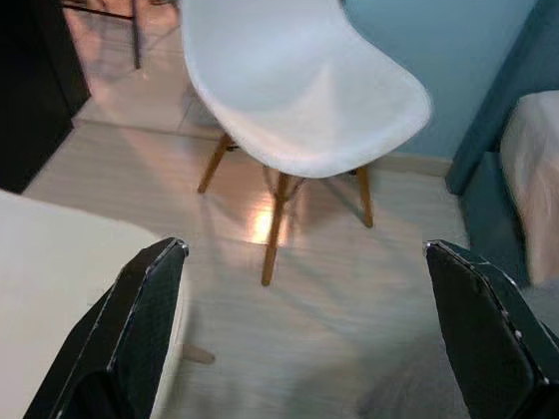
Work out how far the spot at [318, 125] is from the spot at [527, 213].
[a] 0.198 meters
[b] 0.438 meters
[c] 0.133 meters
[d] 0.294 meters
[b]
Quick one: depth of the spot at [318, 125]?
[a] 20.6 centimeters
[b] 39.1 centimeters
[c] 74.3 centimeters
[c]
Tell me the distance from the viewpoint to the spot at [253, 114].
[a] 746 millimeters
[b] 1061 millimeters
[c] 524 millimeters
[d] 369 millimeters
[a]
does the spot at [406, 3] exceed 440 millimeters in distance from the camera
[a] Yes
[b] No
[a]
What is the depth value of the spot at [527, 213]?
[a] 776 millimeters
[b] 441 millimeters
[a]
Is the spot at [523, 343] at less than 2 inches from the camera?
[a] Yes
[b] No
[b]
